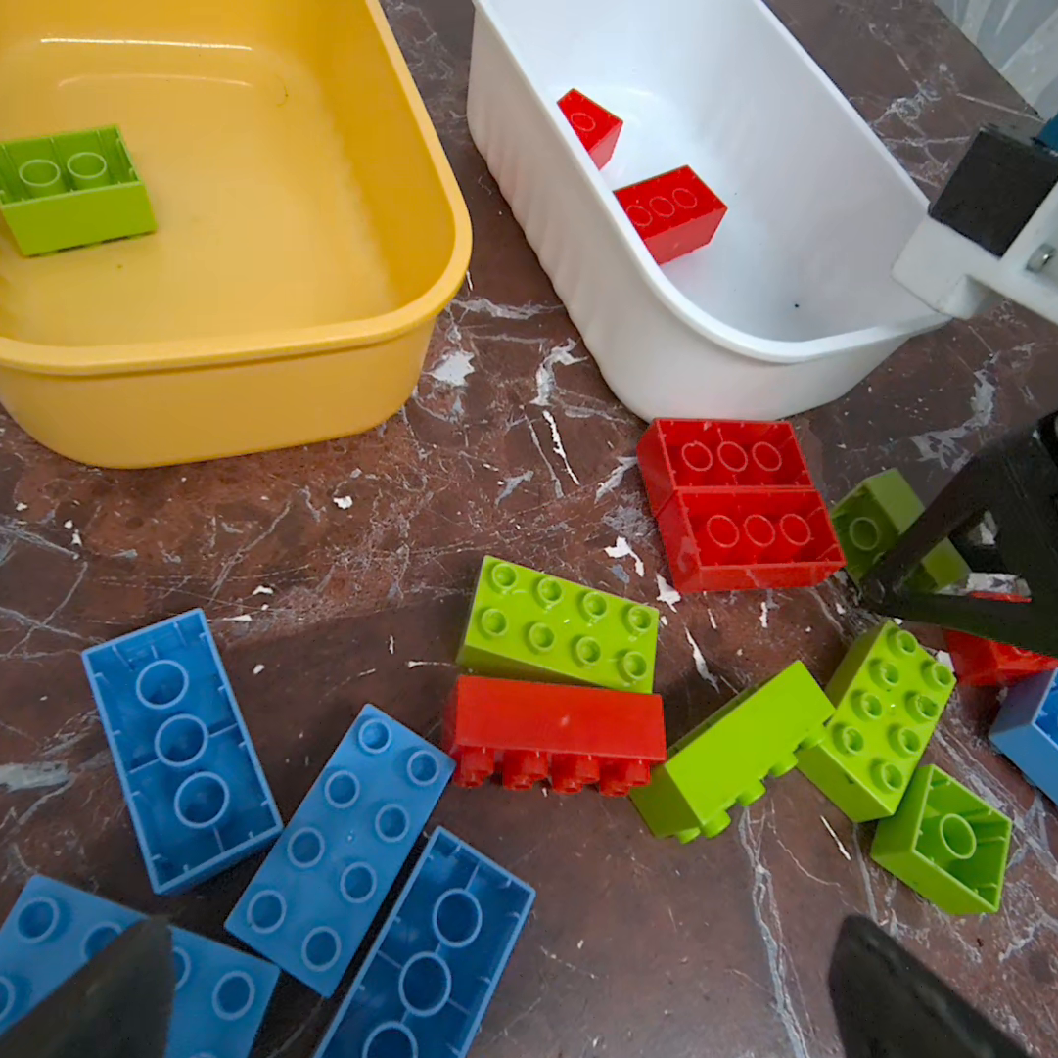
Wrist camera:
To place the red lego at (577, 736) at the blue brick at (395, 1045), the robot would have to move it horizontally to the left in the image.
The side of the image the yellow tub at (212, 364) must move toward to reach the red lego at (577, 736) is the right.
the on-screen vertical direction for getting the yellow tub at (212, 364) to the blue brick at (395, 1045) is down
Looking at the image, the yellow tub at (212, 364) is positioned relative to the red lego at (577, 736) in this vertical direction: up.
